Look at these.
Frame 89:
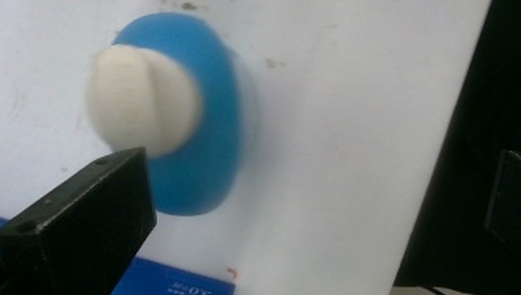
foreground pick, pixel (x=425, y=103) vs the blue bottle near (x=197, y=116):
the blue bottle near (x=197, y=116)
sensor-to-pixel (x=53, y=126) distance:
30.0 cm
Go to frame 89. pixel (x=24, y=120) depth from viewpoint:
30.1 cm
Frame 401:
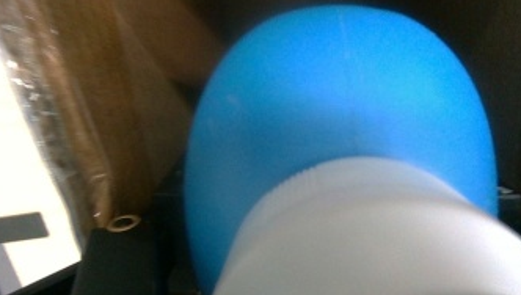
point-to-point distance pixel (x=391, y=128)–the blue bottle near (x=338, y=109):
1.4 cm
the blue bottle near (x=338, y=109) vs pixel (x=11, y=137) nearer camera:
the blue bottle near (x=338, y=109)
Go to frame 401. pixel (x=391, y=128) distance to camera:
7.9 cm
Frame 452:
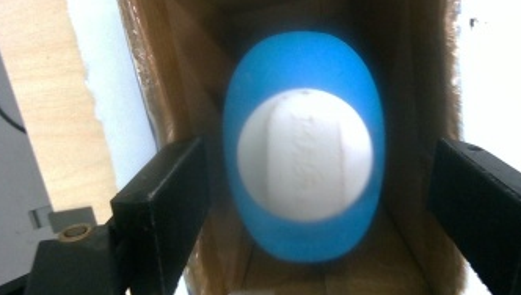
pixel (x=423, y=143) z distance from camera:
12.7 cm
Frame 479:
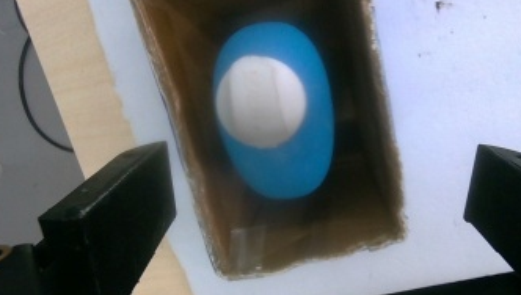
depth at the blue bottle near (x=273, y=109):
11.8 cm
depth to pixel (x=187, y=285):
38.3 cm
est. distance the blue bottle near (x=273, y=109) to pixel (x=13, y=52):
126.4 cm
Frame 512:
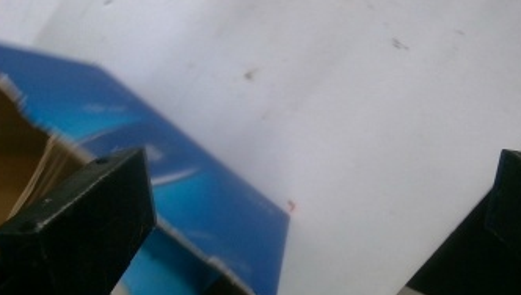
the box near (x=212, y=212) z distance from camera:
23.4 cm
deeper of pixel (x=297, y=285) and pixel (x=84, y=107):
pixel (x=297, y=285)
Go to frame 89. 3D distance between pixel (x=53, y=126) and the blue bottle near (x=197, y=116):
24.3 cm
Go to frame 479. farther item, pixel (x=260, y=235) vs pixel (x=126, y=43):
pixel (x=126, y=43)
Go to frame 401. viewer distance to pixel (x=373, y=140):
7.8 cm
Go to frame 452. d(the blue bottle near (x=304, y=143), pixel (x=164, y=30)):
7.9 cm
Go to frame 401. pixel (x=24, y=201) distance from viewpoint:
27.1 cm
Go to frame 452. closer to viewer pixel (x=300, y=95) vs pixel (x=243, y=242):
pixel (x=300, y=95)
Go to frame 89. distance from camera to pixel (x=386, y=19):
27.5 cm
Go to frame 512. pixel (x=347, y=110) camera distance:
32.6 cm
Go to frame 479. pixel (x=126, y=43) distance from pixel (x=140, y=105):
6.1 cm
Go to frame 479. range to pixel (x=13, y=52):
109.2 cm
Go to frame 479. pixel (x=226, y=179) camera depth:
20.1 cm
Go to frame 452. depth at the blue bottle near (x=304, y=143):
7.4 cm
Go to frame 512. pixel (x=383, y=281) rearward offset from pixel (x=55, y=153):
14.8 cm
